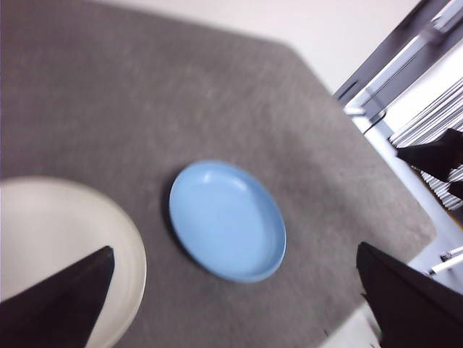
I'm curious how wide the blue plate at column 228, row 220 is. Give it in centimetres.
19.9 cm
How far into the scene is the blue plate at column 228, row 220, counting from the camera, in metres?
0.508 m
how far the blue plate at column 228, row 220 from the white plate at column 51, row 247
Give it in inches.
9.5 in
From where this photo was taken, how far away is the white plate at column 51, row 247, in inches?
14.1 in
